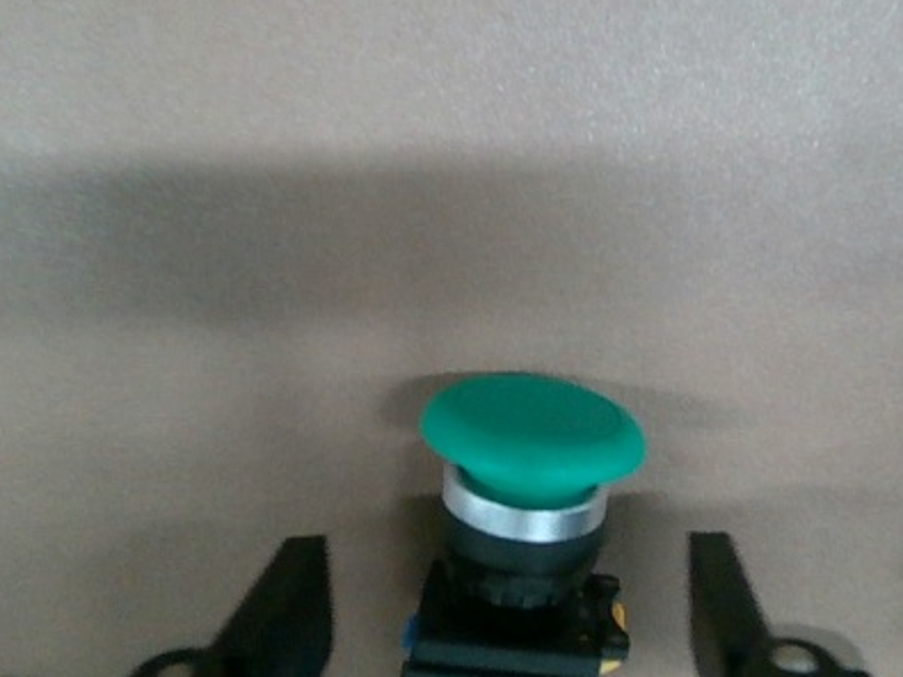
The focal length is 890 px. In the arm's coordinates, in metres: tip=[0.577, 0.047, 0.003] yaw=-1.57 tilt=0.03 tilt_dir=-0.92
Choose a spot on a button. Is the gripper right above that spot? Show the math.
Button: at (526, 566)
Spot straight below the gripper: (507, 570)
Gap right in the image ≈ 0.004 m
Gap up in the image ≈ 0.011 m
Image right, in the arm's axes = (cos(yaw), sin(yaw)) = (cos(-1.57), sin(-1.57)) = (0.001, -1.000)
Image up, in the arm's axes = (-sin(yaw), cos(yaw)) = (1.000, 0.001)
Move = gap right × image right + gap up × image up = 0.004 × (0.001, -1.000) + 0.011 × (1.000, 0.001) = (0.011, -0.004) m
Target = tip + move = (0.577, 0.047) + (0.011, -0.004) = (0.588, 0.043) m
Distance to move = √(0.011² + (-0.004)²) = 0.012 m
Lined up (within 0.02 m)? 0.012 < 0.02, so yes
